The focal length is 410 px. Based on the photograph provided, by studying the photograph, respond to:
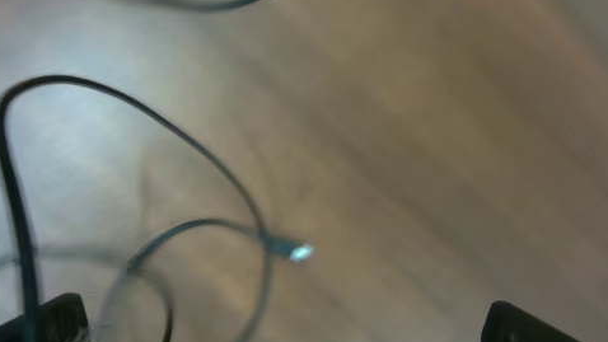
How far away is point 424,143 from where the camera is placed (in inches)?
12.58

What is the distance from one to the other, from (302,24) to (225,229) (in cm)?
15.6

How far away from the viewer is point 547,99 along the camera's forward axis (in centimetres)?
35.5

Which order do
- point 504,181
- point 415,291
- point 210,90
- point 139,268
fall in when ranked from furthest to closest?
point 504,181
point 415,291
point 210,90
point 139,268

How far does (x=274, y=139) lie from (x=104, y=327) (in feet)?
0.528

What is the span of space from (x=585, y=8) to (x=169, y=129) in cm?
37.4

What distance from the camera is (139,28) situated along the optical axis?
0.268 metres

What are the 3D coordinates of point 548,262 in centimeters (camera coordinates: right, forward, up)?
(20.1, 34.3, -7.5)

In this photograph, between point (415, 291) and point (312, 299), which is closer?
point (312, 299)

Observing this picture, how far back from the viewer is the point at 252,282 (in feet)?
0.903

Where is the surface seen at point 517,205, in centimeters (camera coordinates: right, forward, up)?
(17.2, 33.8, -2.8)

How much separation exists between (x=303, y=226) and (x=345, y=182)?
4.4 centimetres

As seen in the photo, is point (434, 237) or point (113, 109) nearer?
point (113, 109)

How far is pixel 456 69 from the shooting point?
1.092 ft

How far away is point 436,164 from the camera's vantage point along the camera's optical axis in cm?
32.1

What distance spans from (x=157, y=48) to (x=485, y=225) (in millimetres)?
277

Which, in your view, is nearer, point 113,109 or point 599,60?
point 113,109

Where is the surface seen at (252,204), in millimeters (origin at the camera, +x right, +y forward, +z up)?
(-35, 279, -22)

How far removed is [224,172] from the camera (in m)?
0.276

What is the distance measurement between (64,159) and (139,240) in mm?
68

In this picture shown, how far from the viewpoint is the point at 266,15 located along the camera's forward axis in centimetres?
29.3

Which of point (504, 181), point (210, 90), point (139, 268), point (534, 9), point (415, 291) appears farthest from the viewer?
point (534, 9)

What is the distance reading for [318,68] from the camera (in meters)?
0.301
